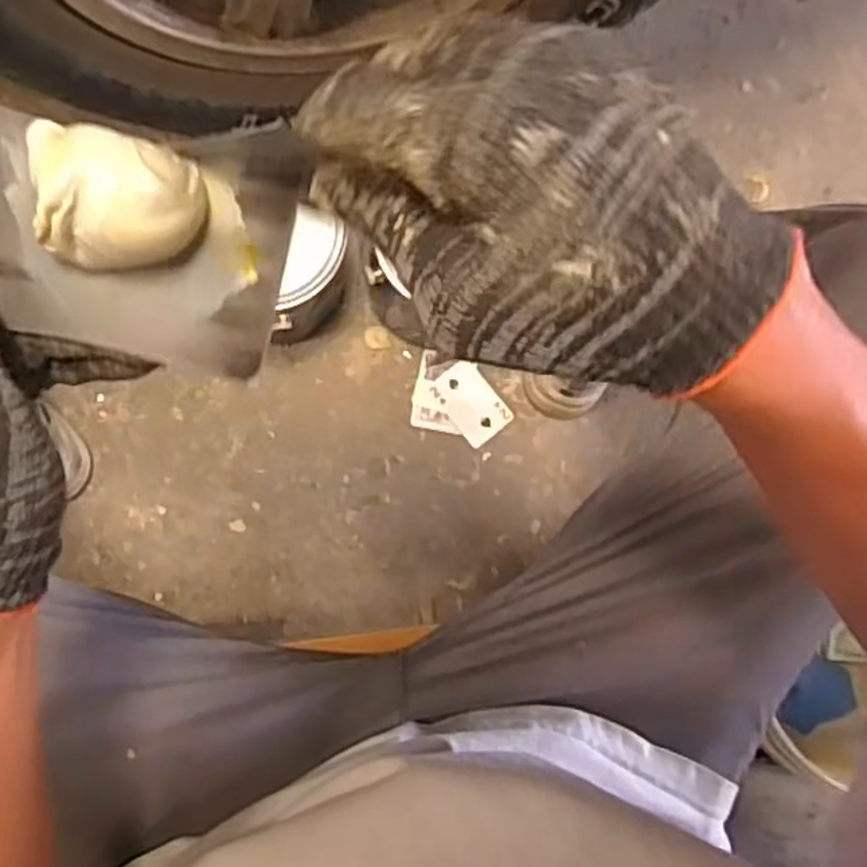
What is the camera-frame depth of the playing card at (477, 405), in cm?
93.6
